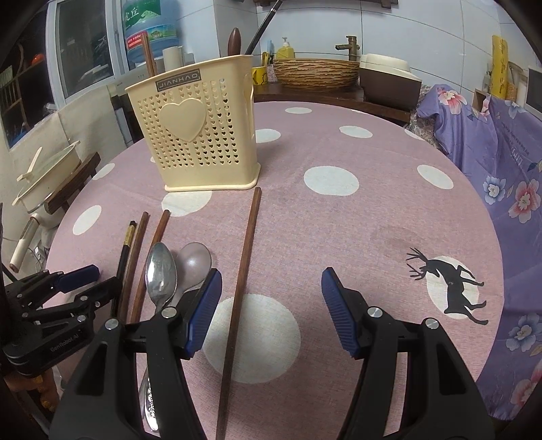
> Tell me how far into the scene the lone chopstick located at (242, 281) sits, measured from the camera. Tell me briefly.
160 millimeters from the camera.
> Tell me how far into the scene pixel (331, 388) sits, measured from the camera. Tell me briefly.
96 millimeters from the camera.
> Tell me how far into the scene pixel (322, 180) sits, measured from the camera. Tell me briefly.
254 millimeters from the camera.
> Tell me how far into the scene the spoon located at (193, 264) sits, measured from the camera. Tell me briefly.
164 millimeters from the camera.
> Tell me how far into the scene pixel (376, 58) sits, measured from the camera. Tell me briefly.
456 millimeters from the camera.
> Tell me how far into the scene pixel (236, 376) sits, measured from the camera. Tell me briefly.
107 millimeters from the camera.
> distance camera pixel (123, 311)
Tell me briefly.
139 millimeters from the camera.
